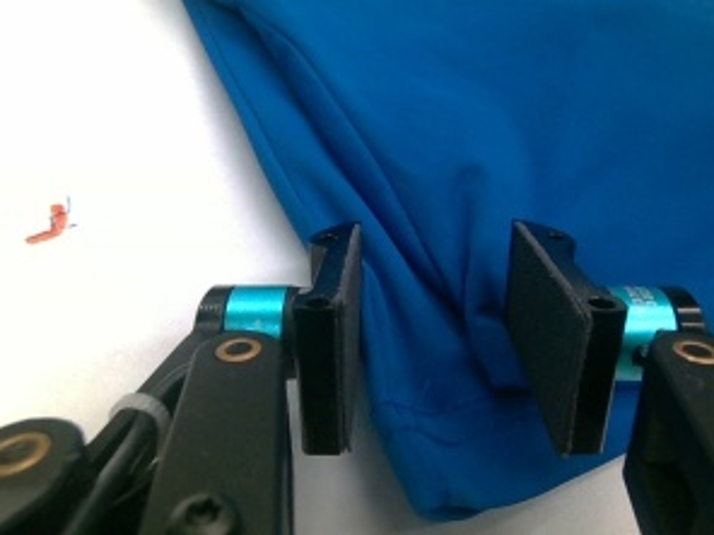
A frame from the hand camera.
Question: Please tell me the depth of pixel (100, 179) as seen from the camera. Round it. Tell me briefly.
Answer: The z-distance from the camera to pixel (100, 179) is 5 inches.

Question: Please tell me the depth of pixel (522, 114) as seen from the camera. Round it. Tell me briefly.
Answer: The z-distance from the camera to pixel (522, 114) is 5 inches.

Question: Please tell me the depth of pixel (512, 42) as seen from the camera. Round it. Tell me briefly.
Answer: The z-distance from the camera to pixel (512, 42) is 6 inches.

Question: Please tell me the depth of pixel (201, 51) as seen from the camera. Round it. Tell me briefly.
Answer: The z-distance from the camera to pixel (201, 51) is 6 inches.

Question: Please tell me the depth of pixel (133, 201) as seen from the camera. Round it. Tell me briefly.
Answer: The z-distance from the camera to pixel (133, 201) is 5 inches.

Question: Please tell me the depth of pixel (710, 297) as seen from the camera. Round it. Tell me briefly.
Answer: The z-distance from the camera to pixel (710, 297) is 4 inches.

